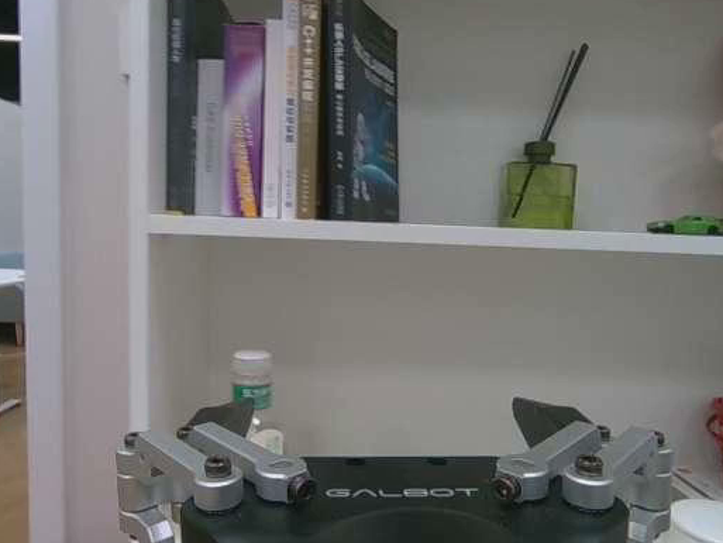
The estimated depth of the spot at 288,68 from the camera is 22.5 in.
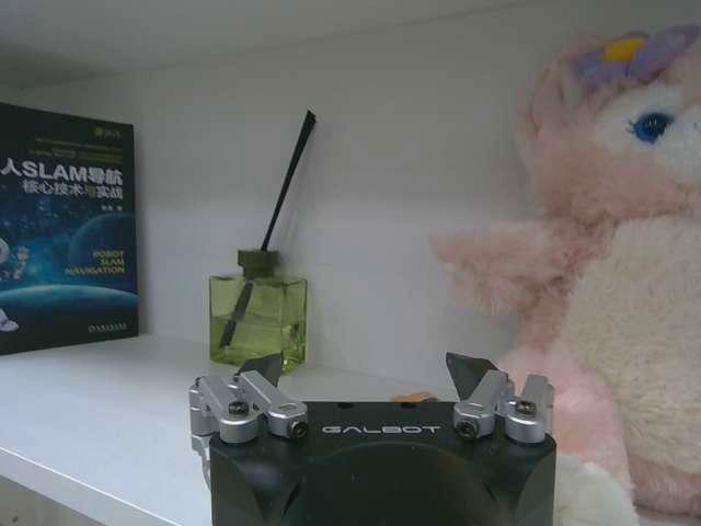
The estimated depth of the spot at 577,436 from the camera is 7.2 in.
